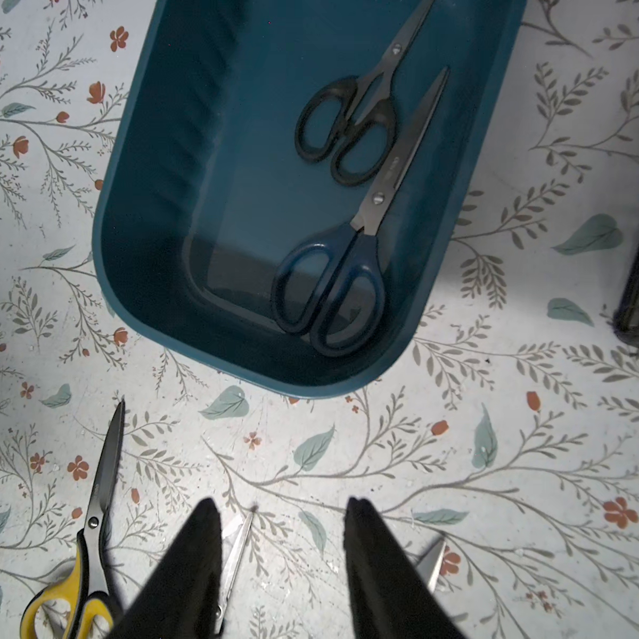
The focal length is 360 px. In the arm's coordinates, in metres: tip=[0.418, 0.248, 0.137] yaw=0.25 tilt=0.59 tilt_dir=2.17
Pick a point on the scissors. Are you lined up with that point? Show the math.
Scissors: at (347, 89)
Spot straight below the gripper: (336, 422)
Offset right in the image ~ 0.009 m
Offset up in the image ~ 0.188 m
Image right, in the arm's axes = (cos(yaw), sin(yaw)) = (cos(0.25), sin(0.25)) = (0.969, 0.247)
Image up, in the arm's axes = (-sin(yaw), cos(yaw)) = (-0.247, 0.969)
Move = offset right * image right + offset up * image up = 0.009 * (0.969, 0.247) + 0.188 * (-0.247, 0.969) = (-0.038, 0.184) m
Target = tip + move = (0.418, 0.248) + (-0.038, 0.184) = (0.380, 0.432) m
Distance to move = sqrt((-0.038)**2 + 0.184**2) = 0.188 m
Lined up (within 0.02 m)? 0.188 >= 0.02, so no
